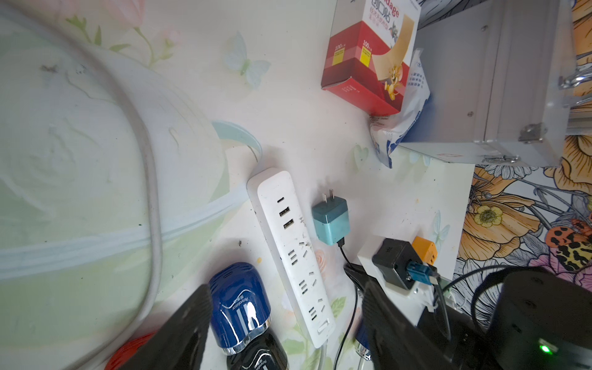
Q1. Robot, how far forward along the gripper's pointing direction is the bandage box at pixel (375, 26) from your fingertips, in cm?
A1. approximately 20.8 centimetres

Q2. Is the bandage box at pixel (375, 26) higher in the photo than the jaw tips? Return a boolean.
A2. true

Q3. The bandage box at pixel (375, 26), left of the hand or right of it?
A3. right

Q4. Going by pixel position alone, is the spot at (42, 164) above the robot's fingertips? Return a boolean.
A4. true

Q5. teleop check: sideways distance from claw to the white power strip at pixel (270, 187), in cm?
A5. left: 1.9 centimetres

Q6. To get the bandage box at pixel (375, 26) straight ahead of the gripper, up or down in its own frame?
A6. up

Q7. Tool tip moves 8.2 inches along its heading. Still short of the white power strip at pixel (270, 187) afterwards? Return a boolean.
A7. false

